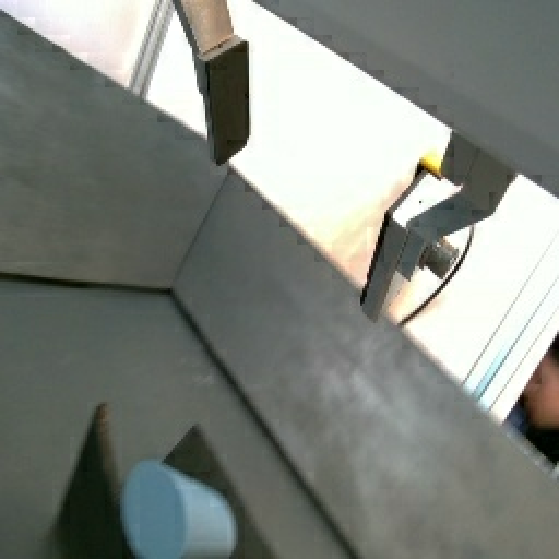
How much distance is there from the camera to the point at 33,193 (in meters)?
0.357

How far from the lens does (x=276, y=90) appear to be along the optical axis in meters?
0.686

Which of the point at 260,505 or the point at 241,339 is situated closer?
the point at 260,505

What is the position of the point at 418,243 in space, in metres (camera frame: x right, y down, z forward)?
(0.044, -0.009, 0.103)

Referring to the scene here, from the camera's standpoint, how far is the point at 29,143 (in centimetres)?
35.7

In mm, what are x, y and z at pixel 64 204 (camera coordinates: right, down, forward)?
(-235, -66, 382)

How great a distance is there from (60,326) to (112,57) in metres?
0.767

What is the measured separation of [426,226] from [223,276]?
42.4 centimetres

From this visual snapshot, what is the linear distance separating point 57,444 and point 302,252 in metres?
0.365

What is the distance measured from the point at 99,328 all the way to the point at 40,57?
23.4 cm

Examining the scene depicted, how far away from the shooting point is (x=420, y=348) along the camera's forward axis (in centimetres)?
44.3

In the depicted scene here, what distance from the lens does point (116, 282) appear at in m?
0.427

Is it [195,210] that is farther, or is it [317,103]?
[317,103]

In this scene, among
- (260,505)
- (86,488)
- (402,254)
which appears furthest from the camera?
(260,505)

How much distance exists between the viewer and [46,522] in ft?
0.699

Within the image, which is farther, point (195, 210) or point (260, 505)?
point (195, 210)

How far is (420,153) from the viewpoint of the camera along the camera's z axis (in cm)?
53.8

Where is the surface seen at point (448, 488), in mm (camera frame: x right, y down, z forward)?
(186, 164, 359)

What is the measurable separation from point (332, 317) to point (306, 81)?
14.72 inches

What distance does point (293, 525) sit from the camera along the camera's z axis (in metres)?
0.328

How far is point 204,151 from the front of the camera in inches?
22.76

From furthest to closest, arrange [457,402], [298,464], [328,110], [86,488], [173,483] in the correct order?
[328,110]
[457,402]
[298,464]
[86,488]
[173,483]

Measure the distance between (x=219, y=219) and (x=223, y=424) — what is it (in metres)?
0.275
